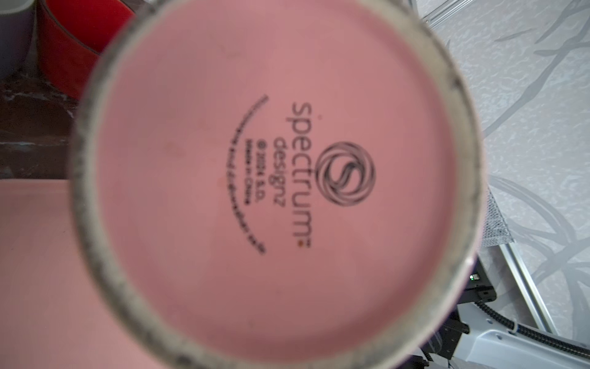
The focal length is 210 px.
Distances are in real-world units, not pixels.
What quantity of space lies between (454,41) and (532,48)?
0.174 m

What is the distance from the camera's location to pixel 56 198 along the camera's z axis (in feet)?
0.656

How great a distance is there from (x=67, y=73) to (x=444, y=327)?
53.1 cm

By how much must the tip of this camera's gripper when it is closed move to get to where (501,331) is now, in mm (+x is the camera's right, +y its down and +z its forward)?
(276, 134, 178)

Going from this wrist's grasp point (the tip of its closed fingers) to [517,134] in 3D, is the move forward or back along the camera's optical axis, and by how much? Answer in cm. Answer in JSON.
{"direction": "forward", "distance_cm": 44.4}

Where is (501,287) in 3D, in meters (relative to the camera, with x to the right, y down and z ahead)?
(0.551, 0.257, 0.547)

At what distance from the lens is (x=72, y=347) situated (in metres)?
0.178

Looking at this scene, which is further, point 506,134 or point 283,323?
point 506,134

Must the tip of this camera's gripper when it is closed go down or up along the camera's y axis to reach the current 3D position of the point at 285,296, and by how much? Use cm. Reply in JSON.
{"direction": "up", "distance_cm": 2.8}

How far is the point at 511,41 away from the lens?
1.795 feet

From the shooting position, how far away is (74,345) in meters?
0.179

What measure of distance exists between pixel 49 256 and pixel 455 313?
47.2 cm

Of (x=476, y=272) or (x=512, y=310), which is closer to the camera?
(x=476, y=272)

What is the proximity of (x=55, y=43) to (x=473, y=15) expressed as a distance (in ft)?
2.963

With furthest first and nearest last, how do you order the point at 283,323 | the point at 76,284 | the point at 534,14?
the point at 534,14 → the point at 76,284 → the point at 283,323

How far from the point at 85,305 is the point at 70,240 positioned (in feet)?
0.197

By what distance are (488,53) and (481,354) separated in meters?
0.691

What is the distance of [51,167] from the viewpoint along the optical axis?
207 mm

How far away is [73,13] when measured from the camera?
0.218m

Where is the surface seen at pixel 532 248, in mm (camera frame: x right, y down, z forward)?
(601, 154, 519)

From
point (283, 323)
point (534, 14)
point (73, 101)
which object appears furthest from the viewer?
point (534, 14)

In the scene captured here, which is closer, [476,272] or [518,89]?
[476,272]

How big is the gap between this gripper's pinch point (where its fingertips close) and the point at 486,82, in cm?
78.6

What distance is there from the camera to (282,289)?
44 millimetres

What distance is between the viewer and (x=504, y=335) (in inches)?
10.69

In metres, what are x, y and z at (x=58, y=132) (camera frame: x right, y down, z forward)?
(-0.251, -0.051, 0.220)

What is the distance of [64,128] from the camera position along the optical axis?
0.224 meters
